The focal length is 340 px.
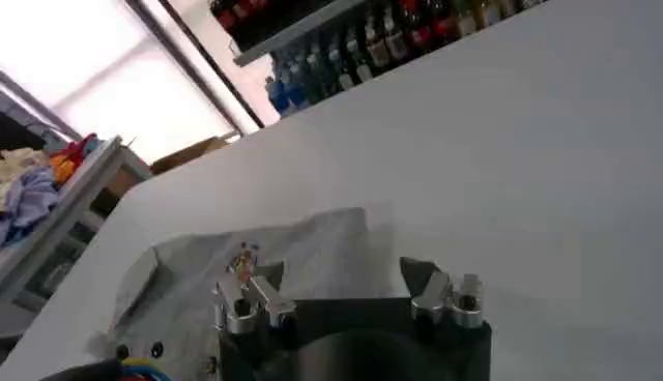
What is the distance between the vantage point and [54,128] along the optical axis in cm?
241.6

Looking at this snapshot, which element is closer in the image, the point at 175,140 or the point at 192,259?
the point at 192,259

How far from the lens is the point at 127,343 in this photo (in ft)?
1.103

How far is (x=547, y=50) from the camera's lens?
323mm

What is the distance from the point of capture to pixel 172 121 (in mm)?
2373

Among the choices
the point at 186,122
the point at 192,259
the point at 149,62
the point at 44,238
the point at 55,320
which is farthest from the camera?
the point at 186,122

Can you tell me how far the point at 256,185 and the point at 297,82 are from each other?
37.60 inches

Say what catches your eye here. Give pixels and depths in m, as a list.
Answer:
- grey shirt (197, 285): 0.347 m

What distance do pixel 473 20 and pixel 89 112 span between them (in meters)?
2.554

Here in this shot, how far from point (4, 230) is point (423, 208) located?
1096 millimetres

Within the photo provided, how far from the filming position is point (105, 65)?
2123 millimetres

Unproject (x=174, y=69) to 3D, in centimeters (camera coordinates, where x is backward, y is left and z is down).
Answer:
(-208.1, 98.5, -77.6)

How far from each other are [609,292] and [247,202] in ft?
1.160

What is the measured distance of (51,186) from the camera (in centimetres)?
98.5

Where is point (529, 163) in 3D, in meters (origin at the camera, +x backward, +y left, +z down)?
(-0.253, -0.144, -0.025)

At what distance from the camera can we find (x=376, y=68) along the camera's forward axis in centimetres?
123.4

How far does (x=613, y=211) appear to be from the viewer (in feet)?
0.660

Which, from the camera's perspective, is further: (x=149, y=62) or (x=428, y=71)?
(x=149, y=62)
